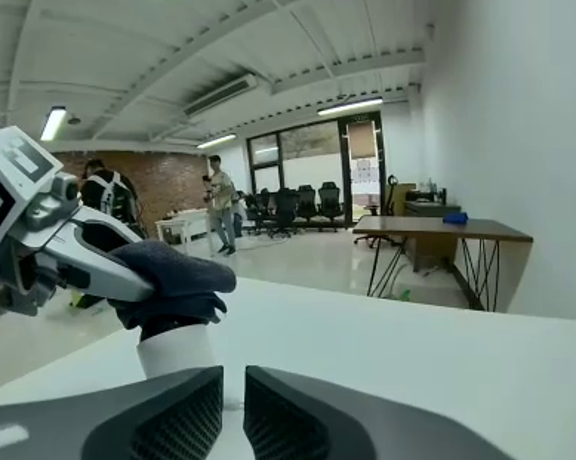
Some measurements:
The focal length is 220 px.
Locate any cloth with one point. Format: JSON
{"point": [157, 277]}

